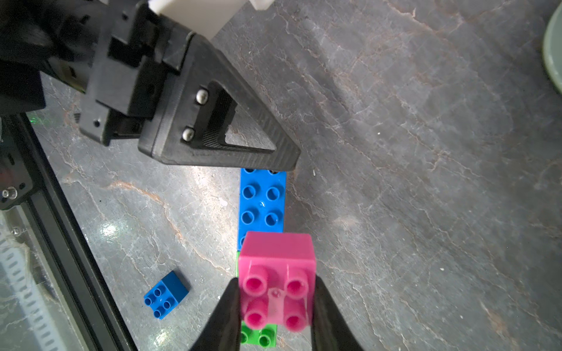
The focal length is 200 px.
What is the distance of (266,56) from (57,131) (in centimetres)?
27.9

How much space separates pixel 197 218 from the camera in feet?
0.743

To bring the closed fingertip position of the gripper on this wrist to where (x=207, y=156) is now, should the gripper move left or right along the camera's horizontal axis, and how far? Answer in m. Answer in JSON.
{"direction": "left", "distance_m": 0.040}

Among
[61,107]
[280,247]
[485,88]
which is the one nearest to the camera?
[280,247]

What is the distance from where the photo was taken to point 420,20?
0.183 m

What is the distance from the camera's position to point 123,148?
0.237 m

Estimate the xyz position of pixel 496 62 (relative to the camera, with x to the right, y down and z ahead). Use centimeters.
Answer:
(19.8, -9.4, 17.6)

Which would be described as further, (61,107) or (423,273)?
(61,107)

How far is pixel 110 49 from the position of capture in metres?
0.086

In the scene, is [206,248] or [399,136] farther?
[206,248]

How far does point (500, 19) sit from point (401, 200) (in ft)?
0.559

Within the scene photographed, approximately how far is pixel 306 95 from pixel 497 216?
0.207 metres

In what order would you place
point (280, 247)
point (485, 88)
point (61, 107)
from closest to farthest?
point (280, 247), point (485, 88), point (61, 107)

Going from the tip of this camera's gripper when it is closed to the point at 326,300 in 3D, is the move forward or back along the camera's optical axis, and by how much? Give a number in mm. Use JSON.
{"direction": "back", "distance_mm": 19}

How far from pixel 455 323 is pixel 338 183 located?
0.169 m

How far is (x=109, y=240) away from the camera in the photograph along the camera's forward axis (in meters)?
0.246

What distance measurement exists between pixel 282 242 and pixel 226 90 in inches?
3.10

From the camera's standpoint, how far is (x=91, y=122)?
0.092 m

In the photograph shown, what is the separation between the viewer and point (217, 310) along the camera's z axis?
72 millimetres

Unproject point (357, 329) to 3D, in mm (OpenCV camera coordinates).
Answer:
(86, 151, 206)

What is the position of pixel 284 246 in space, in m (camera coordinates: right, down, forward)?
(0.004, 0.029, 0.086)

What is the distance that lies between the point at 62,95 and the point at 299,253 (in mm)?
345

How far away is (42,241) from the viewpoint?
259 mm

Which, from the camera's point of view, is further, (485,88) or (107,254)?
(107,254)

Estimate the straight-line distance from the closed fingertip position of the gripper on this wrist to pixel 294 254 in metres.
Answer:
0.025

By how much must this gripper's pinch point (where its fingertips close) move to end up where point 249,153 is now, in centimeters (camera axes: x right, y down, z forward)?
(-1.7, -6.3, 2.4)

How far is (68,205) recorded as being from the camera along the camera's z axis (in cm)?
25.5
